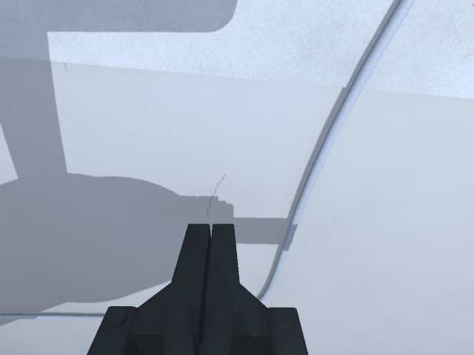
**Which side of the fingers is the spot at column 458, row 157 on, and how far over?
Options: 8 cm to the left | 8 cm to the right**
8 cm to the right

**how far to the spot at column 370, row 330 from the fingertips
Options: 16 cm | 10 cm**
16 cm

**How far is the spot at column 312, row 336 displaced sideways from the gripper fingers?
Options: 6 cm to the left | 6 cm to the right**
6 cm to the right

